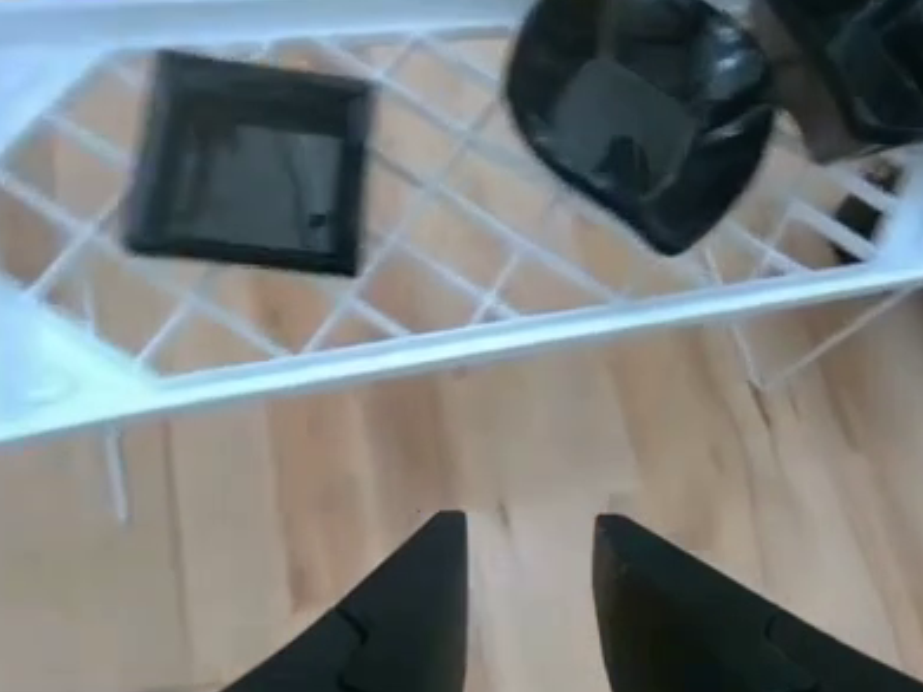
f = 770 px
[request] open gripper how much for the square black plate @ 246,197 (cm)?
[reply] Looks like 5.9 cm.
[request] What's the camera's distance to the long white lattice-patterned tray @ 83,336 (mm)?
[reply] 205 mm from the camera.
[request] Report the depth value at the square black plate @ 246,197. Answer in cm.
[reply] Around 20.4 cm.
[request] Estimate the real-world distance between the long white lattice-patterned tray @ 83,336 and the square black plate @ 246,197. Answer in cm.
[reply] My estimate is 5.8 cm.
